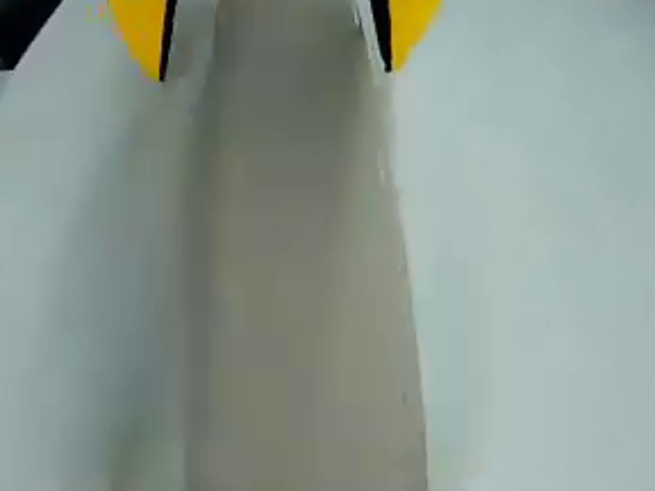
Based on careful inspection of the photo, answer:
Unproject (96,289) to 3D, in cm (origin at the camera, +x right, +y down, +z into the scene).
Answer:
(-7.3, 1.3, 13.9)

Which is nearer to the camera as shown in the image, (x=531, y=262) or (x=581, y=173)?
(x=531, y=262)

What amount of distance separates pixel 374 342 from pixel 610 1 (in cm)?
32.1

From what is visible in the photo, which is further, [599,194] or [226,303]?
[599,194]

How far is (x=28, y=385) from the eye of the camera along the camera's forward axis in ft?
0.400

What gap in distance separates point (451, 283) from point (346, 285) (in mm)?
48

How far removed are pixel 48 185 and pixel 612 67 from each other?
0.934 feet

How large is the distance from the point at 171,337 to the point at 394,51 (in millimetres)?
127

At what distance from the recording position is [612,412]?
5.30 inches

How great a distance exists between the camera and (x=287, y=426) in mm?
98

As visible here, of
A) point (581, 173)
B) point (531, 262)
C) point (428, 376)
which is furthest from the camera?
point (581, 173)

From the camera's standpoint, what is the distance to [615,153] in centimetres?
19.0

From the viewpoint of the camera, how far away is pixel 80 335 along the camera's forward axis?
131mm

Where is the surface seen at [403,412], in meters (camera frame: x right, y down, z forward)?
(0.018, 0.038, 0.104)

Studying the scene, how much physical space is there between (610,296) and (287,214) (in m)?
0.121

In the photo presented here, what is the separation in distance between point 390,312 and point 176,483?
7.4 centimetres

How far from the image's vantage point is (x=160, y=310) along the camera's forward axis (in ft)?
0.452

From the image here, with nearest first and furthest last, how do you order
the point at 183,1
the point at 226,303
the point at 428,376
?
the point at 226,303 < the point at 428,376 < the point at 183,1

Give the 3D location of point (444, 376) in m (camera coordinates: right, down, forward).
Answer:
(0.035, 0.038, 0.136)

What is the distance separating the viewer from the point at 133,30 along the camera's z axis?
5.81 inches

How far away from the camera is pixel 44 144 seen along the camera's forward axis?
0.165 metres

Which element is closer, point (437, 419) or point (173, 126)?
point (437, 419)

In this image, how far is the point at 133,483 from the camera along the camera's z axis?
11.3 centimetres
